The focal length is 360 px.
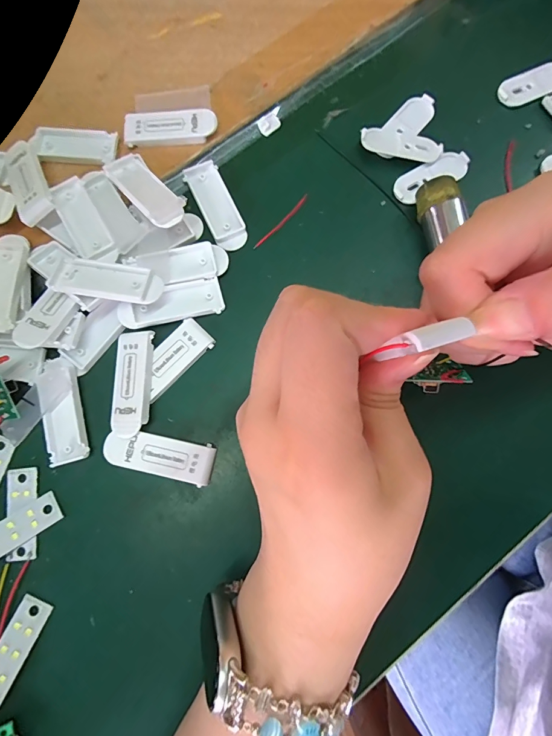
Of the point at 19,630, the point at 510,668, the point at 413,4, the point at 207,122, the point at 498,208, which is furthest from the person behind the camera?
the point at 510,668

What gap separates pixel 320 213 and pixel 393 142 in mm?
64

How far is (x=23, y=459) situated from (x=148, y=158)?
19.0 centimetres

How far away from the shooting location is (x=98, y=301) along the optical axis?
0.195 m

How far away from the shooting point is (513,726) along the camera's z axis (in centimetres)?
29.0

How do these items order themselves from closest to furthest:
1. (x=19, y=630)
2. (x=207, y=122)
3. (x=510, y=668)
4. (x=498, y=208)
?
(x=498, y=208), (x=19, y=630), (x=207, y=122), (x=510, y=668)

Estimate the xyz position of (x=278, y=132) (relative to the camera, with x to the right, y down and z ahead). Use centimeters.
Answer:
(0.1, -15.0, 23.1)

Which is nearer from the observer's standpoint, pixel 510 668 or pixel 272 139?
pixel 272 139

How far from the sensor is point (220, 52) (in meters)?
0.238

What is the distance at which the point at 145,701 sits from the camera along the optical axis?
175 millimetres

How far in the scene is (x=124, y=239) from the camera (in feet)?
0.669

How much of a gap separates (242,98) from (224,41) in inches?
1.83

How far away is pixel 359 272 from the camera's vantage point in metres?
0.215

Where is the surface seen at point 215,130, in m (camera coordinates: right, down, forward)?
(-0.037, -0.145, 0.221)

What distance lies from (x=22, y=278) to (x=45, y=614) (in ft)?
0.574

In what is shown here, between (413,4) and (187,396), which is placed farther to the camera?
(413,4)

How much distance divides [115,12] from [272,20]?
0.107 metres

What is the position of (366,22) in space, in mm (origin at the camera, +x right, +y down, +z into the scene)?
(60, -228, 239)

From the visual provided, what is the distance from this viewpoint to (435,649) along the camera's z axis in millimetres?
327

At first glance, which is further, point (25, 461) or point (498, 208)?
point (25, 461)

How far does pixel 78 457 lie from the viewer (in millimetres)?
189

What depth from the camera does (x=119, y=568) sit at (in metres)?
0.187

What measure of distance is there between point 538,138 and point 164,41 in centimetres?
25.1
